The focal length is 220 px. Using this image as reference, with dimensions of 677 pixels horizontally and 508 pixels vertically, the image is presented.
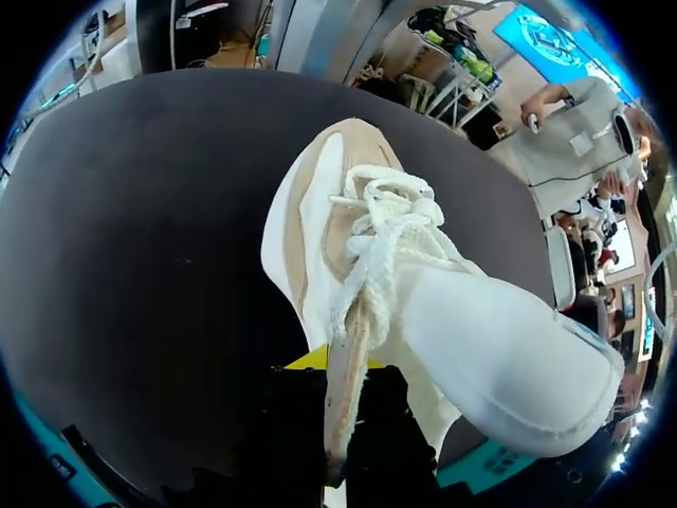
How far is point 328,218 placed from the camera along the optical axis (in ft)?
0.354

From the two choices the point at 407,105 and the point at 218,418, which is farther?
the point at 407,105

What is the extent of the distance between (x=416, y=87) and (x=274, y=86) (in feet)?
5.430

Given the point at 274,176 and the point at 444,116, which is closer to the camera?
the point at 274,176

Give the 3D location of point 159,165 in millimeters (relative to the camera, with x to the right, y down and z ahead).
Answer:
(-203, -108, 180)

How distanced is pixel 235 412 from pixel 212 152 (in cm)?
27.1

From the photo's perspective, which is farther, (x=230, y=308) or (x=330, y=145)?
(x=230, y=308)

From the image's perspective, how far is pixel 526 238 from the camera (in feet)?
1.375

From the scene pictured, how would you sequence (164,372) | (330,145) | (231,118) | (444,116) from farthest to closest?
(444,116) > (231,118) > (164,372) > (330,145)

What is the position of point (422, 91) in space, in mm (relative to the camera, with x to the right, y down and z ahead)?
(701, -1363, 1337)

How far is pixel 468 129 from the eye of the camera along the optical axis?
1.829 meters

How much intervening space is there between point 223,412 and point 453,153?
53.3 centimetres

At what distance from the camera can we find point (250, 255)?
0.648ft

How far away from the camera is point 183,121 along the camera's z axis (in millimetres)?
201

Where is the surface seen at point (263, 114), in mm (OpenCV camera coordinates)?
(-97, -194, 243)

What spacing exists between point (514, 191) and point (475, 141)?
213.3 centimetres

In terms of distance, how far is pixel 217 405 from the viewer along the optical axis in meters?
0.150

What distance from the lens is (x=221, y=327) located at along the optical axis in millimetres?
172

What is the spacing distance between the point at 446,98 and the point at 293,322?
2.071 meters

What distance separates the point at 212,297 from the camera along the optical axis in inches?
6.91

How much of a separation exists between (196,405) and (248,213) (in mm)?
195

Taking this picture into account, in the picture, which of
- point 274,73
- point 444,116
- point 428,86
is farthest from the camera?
point 444,116

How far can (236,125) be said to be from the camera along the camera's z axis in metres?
0.225
